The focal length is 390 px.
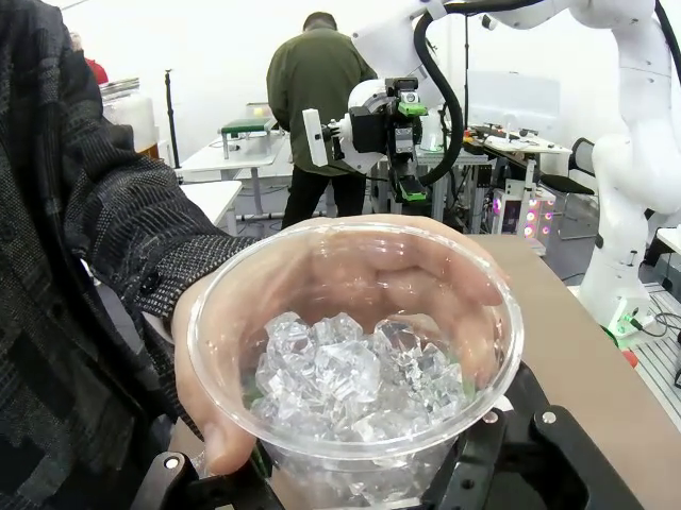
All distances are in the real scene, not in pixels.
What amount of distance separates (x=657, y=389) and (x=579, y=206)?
139.97 inches

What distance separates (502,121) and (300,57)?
1369mm

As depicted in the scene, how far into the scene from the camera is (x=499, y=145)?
2.118 m

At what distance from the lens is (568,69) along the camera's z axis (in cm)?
275.3

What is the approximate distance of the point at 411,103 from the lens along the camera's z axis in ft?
1.202

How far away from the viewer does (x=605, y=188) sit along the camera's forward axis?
2.021 ft

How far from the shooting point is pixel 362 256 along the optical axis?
154mm

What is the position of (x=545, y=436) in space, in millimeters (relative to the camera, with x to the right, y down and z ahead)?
(57, 49, 89)

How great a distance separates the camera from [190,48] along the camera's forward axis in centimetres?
277.7

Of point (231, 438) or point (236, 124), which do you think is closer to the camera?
point (231, 438)

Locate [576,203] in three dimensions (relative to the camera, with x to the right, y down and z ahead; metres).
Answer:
(2.439, -0.599, 3.467)

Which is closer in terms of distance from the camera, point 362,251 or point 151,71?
point 362,251

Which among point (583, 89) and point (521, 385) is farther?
point (583, 89)

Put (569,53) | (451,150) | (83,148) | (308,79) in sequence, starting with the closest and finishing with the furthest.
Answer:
(83,148)
(451,150)
(308,79)
(569,53)

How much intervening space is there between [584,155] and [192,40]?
3.521 m

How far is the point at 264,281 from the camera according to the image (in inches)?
5.64

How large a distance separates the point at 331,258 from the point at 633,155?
647 millimetres

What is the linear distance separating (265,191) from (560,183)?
266.0 centimetres

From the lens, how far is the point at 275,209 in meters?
3.184

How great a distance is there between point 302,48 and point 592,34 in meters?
2.687

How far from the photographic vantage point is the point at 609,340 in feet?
1.537

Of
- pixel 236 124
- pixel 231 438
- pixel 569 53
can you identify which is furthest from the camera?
pixel 569 53

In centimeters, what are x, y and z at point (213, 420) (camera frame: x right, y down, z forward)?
(-4.1, 5.1, 11.3)
